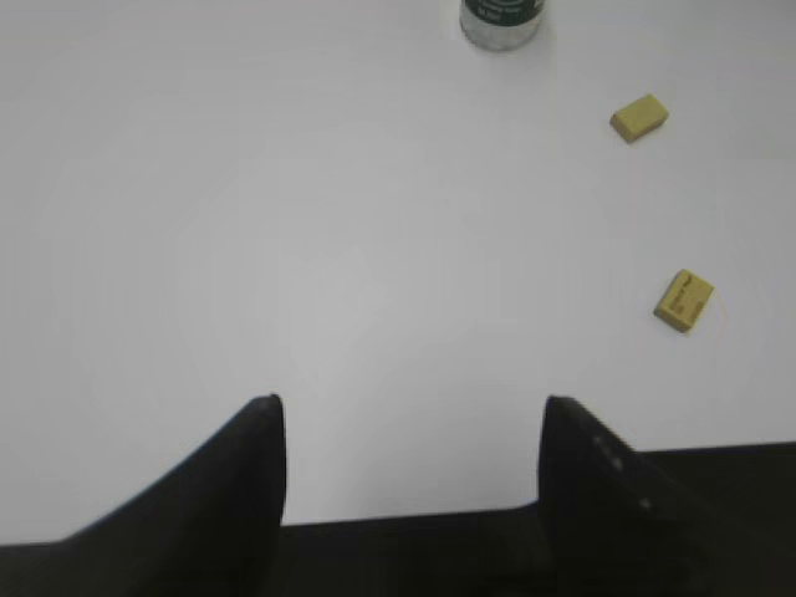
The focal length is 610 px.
Along the gripper frame's vertical axis, how far is the bottle from where the gripper points? Up by 3.2 inches.
Along the gripper frame's vertical axis, how far is the yellow eraser at x=644, y=115 from where the gripper points? Up by 1.0 inches.
Teleop check — nudging the hand 6 inches forward, would it still be short of the bottle? Yes.
how far is the yellow eraser at x=644, y=115 in front of gripper along the direction its pointing 12.7 inches.
Is the yellow eraser at x=644, y=115 right of the gripper or left of it? Right.
Compute the lateral displacement of the bottle from the center of the fingertips. Right by 2.6 inches.
